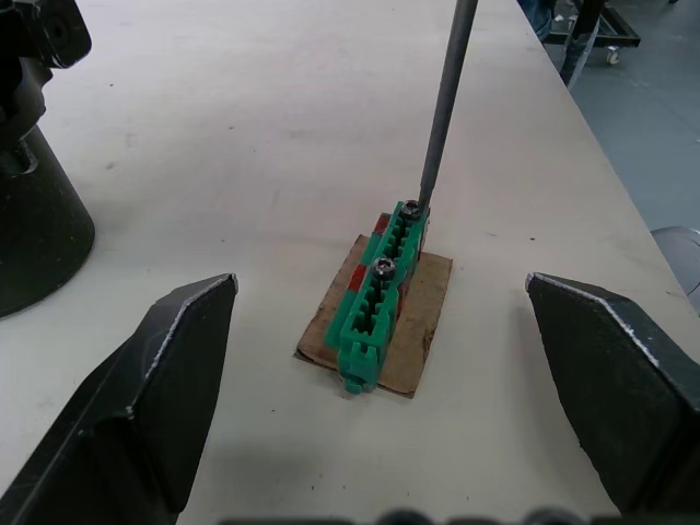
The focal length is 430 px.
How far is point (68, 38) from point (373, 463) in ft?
0.33

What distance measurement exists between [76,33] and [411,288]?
90 millimetres

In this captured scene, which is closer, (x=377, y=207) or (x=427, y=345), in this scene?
(x=427, y=345)

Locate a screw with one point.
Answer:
(409, 206)

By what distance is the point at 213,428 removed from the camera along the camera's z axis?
0.278ft

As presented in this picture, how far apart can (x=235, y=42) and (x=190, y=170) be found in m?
0.10

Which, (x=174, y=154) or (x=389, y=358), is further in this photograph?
(x=174, y=154)

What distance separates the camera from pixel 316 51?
8.01 inches

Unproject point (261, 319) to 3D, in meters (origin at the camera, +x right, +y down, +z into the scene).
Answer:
(-0.021, 0.014, 0.103)

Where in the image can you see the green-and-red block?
(378, 294)

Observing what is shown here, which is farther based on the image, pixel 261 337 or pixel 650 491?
pixel 261 337

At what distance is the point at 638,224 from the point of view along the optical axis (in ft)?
0.41

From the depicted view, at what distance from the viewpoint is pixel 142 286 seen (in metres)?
0.11

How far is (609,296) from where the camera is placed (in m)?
0.08

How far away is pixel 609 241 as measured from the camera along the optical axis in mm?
119

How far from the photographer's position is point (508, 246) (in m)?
0.12

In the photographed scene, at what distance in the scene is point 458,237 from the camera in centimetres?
12.1

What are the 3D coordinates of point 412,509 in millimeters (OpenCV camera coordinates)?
(12, 44, 76)

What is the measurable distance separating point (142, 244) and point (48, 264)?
23 mm
